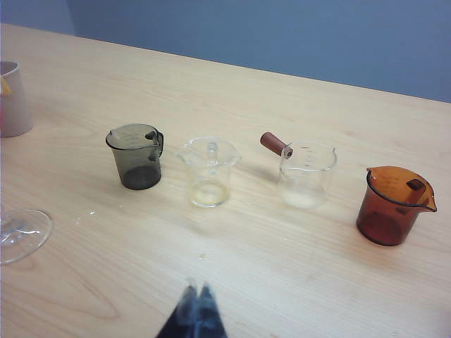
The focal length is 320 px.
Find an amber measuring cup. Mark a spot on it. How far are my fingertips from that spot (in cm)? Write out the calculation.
Where the fingertips would meet: at (199, 292), depth ~ 9.6 cm
Amber measuring cup: at (398, 193), depth ~ 33.6 cm
Ahead = object depth - fingertip depth = 33.6 - 9.6 = 24.0 cm
Right of the fingertips ~ 18.5 cm
Down from the fingertips ~ -1.0 cm
Straight-line distance = sqrt(ahead**2 + right**2 + down**2) = sqrt(24.0**2 + 18.5**2 + (-1.0)**2) = 30.3 cm
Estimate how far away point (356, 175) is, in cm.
41.7
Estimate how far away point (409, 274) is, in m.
0.300
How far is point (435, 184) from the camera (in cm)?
40.5
